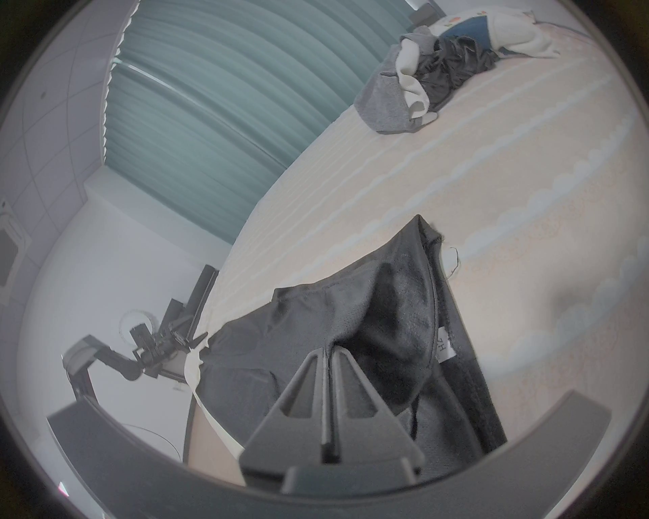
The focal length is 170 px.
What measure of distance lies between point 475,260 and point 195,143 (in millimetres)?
2201

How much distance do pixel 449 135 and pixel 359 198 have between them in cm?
14.8

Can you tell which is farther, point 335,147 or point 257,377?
point 335,147

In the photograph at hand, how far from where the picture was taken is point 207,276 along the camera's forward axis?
2.14 meters

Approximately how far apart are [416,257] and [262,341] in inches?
9.00

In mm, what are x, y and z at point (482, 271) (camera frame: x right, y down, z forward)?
(103, 8, 89)

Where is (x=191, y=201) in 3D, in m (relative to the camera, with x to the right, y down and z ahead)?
(-1.736, -0.756, 1.881)

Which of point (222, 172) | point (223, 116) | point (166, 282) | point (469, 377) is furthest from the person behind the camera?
point (166, 282)

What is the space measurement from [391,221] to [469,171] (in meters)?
0.09

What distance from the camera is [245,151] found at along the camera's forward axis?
1430mm

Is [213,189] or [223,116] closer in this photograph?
[223,116]

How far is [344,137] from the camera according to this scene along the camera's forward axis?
0.48 metres

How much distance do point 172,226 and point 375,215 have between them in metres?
2.81

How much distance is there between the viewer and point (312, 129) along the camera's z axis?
1267 millimetres

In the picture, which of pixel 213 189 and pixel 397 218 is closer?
pixel 397 218

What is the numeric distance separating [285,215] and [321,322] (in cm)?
40.2

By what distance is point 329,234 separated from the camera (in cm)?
25.4

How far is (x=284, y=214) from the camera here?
0.52 meters

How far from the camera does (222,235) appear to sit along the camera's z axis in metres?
2.40

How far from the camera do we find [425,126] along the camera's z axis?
203mm

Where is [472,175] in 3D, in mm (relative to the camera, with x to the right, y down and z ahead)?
(134, -76, 120)

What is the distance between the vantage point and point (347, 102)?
107.4 cm

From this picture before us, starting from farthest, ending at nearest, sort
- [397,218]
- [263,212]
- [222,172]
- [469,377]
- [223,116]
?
[222,172], [223,116], [263,212], [397,218], [469,377]
